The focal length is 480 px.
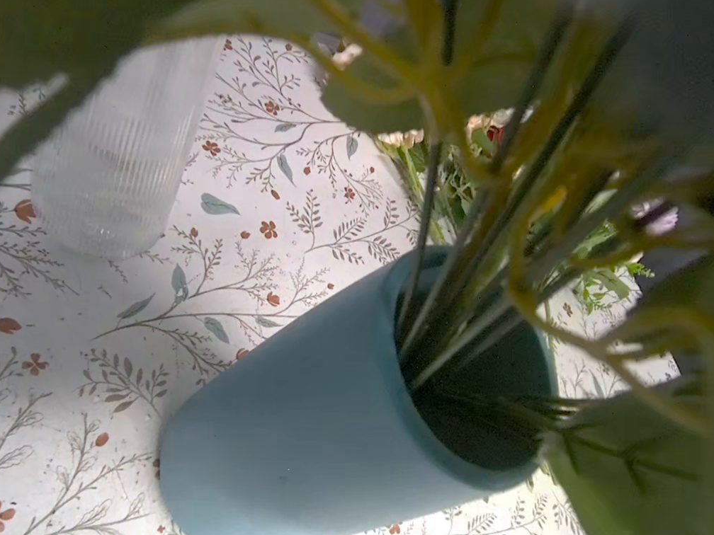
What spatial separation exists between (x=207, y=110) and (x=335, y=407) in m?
0.348

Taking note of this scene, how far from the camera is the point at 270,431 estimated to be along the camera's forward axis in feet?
0.549

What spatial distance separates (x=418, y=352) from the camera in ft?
0.434

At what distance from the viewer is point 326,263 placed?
418 mm

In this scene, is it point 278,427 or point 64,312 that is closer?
point 278,427

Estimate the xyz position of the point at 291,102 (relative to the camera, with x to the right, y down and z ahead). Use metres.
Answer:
(-0.068, -0.154, 0.486)

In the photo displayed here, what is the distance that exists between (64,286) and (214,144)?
17.2cm

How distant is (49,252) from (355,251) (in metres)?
0.247

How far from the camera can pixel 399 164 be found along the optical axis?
542 millimetres

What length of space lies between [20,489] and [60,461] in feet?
0.071

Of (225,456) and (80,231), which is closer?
(225,456)

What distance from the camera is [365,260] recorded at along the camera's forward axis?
1.464 feet

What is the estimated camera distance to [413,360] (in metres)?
0.133

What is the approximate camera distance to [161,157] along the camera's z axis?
259 millimetres

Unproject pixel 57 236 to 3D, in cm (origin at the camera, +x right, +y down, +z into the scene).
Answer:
(-19.1, -1.8, 29.2)

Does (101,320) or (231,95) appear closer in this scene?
(101,320)

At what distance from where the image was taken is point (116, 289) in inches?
12.03

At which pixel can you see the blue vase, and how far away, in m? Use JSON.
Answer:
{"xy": [305, 447], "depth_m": 0.154}
